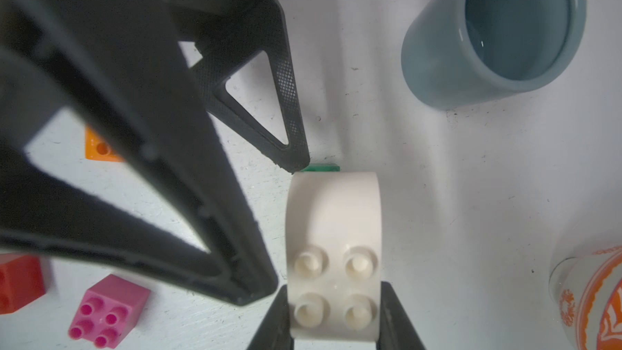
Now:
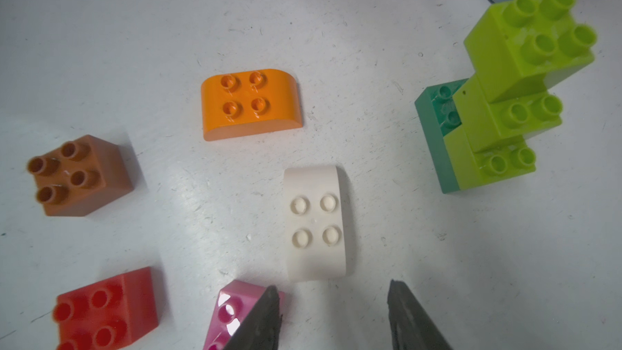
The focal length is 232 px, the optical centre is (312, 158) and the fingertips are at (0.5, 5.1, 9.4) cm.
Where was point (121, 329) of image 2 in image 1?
[4, 302]
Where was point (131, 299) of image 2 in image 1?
[14, 281]
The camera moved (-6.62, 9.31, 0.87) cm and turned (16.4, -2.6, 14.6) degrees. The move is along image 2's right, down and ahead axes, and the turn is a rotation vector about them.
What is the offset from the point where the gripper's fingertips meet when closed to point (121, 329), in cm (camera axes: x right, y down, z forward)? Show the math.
Same point in image 1: (4, 302)
Lens distortion: small
With the camera's turn undone = (4, 302) rotated by (-16.4, 2.6, -14.6) degrees = (4, 506)
Disparity in y = 506 − 329 = 177 px
Pixels from centre = 506 − 158 = 348 px
Depth = (focal length × move down − pixels from centre × move ahead) / disparity = (232 × 9.31 − 348 × 0.87) / 177 = (2159.92 − 302.76) / 177 = 1857.16 / 177 = 10.5 cm
Right of the camera ≈ -8.7 cm
Down from the camera ≈ 7.2 cm
From the fingertips = (right, down, depth) − fingertips = (-8.7, 7.2, 10.5) − (0.5, 5.1, 9.4) = (-9.2, 2.1, 1.1) cm
Is that point where the fingertips would close? no
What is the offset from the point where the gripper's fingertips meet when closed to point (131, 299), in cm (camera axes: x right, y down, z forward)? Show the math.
Same point in image 1: (14, 281)
Lens distortion: small
With the camera's turn undone = (14, 281) rotated by (-16.4, 2.6, -14.6) degrees = (19, 468)
Disparity in y = 468 − 299 = 169 px
Pixels from centre = 468 − 158 = 310 px
Depth = (focal length × move down − pixels from centre × move ahead) / disparity = (232 × 9.31 − 310 × 0.87) / 169 = (2159.92 − 269.7) / 169 = 1890.22 / 169 = 11.2 cm
Right of the camera ≈ -8.8 cm
Down from the camera ≈ 6.3 cm
From the fingertips = (right, down, depth) − fingertips = (-8.8, 6.3, 11.2) − (0.5, 5.1, 9.4) = (-9.3, 1.2, 1.8) cm
Is that point where the fingertips would close? no
